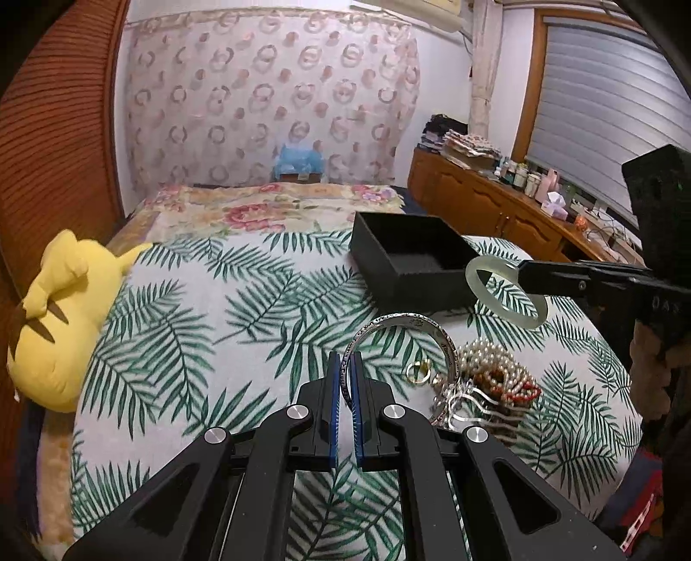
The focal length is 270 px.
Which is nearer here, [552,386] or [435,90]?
[552,386]

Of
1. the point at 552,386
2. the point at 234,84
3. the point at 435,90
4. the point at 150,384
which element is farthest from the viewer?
the point at 435,90

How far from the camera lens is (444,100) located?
5.685 feet

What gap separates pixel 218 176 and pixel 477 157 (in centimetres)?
190.0

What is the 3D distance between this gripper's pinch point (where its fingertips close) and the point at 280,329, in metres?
0.120

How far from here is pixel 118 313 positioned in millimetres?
205

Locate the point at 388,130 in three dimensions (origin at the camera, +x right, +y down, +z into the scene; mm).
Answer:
(357, -1328, 1853)

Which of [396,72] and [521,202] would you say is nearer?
[521,202]

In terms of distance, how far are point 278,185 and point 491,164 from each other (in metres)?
1.450

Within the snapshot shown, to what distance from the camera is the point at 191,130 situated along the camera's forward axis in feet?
4.726

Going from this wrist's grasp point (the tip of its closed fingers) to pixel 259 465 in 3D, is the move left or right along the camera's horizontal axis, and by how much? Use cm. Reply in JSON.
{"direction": "left", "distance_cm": 2.2}

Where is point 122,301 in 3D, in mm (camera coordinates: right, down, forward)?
(-248, 8, 219)

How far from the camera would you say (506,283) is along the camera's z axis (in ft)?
1.168

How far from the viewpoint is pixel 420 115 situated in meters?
1.833

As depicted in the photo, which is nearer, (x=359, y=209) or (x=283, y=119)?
(x=359, y=209)

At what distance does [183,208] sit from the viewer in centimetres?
101.2

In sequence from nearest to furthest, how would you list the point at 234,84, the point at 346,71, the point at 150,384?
1. the point at 150,384
2. the point at 234,84
3. the point at 346,71

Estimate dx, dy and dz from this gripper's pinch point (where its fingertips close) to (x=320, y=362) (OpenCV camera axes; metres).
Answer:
(-0.020, 0.022, 0.084)

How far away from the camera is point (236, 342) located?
0.215m

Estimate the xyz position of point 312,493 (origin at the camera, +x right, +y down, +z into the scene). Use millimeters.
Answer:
(-21, 127, 133)

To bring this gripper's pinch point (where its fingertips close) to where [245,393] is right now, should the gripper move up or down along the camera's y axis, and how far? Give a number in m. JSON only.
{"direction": "down", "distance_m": 0.040}

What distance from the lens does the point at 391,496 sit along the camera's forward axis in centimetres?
13.6

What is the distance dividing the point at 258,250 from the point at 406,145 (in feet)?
7.180

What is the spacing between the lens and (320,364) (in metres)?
0.213

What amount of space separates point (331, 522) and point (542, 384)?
24.6 cm

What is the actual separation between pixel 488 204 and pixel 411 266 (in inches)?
55.84

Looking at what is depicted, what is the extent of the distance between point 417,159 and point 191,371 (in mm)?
2356
